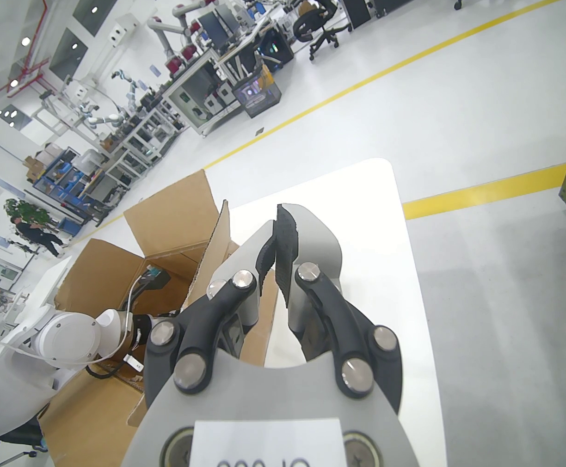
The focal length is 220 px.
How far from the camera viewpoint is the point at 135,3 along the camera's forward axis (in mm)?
3685

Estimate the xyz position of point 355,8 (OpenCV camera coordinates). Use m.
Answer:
(0.934, -2.878, 2.523)

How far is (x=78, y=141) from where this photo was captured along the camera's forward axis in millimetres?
4331

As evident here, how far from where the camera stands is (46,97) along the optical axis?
4.158 meters

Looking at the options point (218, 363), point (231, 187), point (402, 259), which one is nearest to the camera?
point (218, 363)

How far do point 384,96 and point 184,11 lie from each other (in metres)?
3.005

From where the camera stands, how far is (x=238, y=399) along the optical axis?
0.054 metres

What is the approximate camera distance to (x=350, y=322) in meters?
0.071

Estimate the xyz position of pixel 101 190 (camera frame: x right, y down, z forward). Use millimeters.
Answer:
(-3774, -869, 4324)

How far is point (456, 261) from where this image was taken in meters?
0.849

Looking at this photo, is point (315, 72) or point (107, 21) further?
point (107, 21)

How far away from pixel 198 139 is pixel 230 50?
5.536 feet

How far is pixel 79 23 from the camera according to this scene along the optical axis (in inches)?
152.14

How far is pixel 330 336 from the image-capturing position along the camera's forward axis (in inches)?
2.77

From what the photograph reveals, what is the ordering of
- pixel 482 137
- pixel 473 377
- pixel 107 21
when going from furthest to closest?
1. pixel 107 21
2. pixel 482 137
3. pixel 473 377

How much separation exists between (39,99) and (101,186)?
8.097 ft

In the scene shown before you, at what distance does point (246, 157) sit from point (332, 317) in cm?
243.9

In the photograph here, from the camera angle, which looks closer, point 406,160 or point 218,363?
point 218,363

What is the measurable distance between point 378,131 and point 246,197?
1.143 m

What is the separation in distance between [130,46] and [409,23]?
217.87 inches

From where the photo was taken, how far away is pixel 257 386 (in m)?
0.057

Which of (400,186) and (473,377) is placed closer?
(473,377)

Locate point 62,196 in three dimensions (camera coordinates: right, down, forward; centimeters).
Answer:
(-452.0, -73.5, 416.9)
